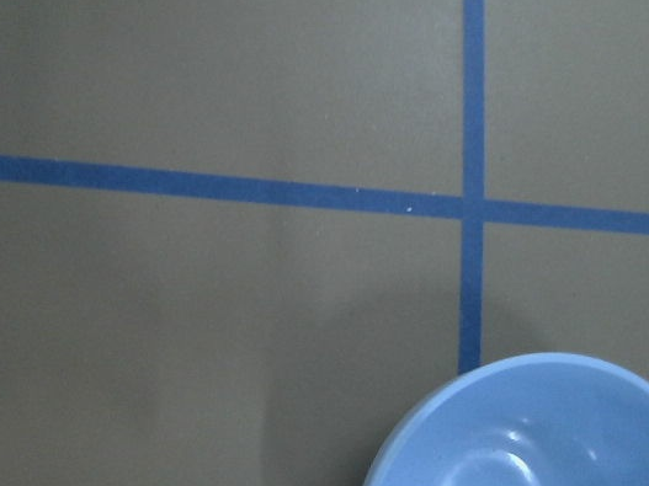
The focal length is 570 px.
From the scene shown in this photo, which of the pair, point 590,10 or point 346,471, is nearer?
point 346,471

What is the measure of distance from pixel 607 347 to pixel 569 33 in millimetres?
145

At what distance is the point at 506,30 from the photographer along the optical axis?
26.2cm

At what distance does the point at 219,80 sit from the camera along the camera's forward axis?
238 mm

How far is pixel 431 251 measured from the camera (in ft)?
0.794

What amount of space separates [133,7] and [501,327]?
0.664 feet

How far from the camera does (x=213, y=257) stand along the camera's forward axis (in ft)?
0.749

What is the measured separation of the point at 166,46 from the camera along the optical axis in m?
0.237

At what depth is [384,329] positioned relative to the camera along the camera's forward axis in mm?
235

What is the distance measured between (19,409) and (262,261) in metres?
0.105

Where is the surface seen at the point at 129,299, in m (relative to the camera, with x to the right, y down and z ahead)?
(-0.075, 0.022, 0.222)

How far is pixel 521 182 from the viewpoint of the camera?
9.95 inches

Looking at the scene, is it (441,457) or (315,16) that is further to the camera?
(315,16)

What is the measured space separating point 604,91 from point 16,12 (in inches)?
10.02

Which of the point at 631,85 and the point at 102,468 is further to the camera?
the point at 631,85

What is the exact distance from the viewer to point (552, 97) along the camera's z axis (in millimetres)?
261

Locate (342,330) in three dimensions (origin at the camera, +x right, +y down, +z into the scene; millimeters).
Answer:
(8, 36, 232)

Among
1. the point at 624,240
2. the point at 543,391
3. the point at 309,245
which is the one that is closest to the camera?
the point at 543,391

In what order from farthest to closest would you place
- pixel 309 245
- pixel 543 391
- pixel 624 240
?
pixel 624 240 > pixel 309 245 > pixel 543 391

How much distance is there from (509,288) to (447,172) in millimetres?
57

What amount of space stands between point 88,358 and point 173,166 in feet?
0.266

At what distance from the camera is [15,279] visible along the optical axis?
0.713ft

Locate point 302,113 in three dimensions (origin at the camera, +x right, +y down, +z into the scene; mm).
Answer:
(-9, -54, 242)
